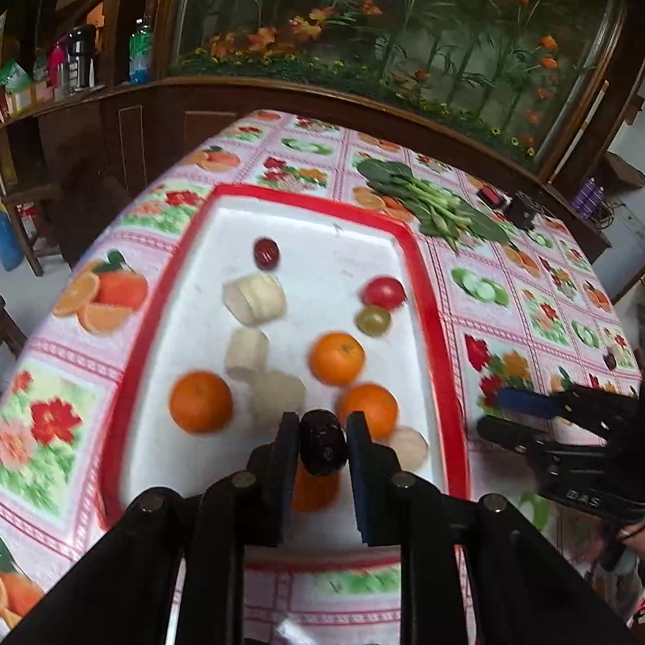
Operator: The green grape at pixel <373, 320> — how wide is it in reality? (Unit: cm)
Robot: roughly 2.6 centimetres
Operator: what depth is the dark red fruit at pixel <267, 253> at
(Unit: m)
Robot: roughly 0.234 metres
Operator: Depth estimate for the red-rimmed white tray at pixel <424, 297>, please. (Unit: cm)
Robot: roughly 24.4 centimetres
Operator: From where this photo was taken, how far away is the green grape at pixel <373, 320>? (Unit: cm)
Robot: roughly 22.1 centimetres
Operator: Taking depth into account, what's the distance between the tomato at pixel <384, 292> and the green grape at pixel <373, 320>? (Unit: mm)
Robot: roughly 26 millimetres
